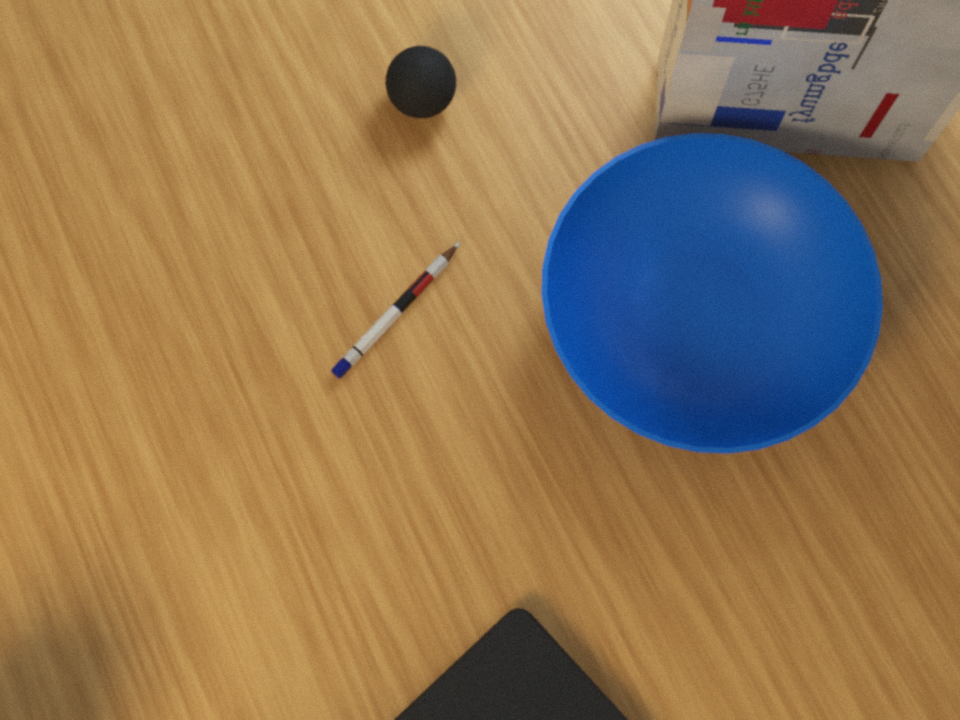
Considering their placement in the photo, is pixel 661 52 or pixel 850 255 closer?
pixel 850 255

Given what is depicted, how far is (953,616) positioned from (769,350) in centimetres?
17.4

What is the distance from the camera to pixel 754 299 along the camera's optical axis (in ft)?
2.230

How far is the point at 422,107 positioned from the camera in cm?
69.1

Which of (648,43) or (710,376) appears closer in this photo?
(710,376)

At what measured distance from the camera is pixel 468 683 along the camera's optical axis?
0.614 metres

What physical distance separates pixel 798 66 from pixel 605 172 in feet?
0.381

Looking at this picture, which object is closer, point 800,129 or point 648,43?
point 800,129

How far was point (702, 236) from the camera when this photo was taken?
27.17 inches

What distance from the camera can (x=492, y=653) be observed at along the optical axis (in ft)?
2.028

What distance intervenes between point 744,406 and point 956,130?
0.226 metres

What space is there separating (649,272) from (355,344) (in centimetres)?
17.6

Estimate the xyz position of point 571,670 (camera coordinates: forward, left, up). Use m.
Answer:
(0.615, -0.048, -0.163)

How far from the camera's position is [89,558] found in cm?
64.7

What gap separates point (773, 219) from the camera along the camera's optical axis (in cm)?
67.9

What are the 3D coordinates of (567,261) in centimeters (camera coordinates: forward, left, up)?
(66.1, -4.9, 5.5)

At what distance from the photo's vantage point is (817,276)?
668 millimetres

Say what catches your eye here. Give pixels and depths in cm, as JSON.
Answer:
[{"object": "ball", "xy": [420, 82], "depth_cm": 68.2}]
